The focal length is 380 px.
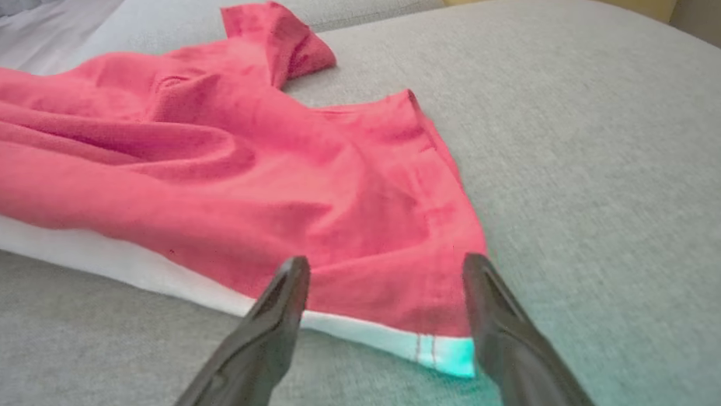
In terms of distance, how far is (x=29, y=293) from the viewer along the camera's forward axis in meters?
0.156

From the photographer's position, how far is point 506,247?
0.143 metres

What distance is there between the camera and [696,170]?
16.1 centimetres

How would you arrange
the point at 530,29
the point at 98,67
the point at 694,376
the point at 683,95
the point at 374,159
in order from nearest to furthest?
1. the point at 694,376
2. the point at 374,159
3. the point at 683,95
4. the point at 98,67
5. the point at 530,29

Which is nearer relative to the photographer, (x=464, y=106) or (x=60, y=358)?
(x=60, y=358)

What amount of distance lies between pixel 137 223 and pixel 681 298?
191mm

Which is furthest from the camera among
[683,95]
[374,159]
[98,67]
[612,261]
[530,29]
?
[530,29]

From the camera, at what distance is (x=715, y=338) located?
109 millimetres

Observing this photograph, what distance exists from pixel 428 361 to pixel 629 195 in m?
0.113

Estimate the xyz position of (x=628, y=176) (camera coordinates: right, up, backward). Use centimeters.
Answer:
(11.7, 1.2, -16.3)

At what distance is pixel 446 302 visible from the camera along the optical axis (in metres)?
0.120

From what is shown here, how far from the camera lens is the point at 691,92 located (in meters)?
0.209

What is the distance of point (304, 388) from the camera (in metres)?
0.116

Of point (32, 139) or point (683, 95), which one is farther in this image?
point (683, 95)

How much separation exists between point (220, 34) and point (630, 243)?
20.48 inches

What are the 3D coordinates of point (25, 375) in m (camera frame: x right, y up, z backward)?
(-0.117, -0.060, -0.130)

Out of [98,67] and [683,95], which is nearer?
[683,95]

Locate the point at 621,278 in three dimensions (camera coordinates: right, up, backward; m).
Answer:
(0.092, -0.027, -0.128)

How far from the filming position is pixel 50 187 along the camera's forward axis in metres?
0.147

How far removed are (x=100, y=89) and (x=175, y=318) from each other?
6.63 inches

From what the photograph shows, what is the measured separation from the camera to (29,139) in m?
0.182
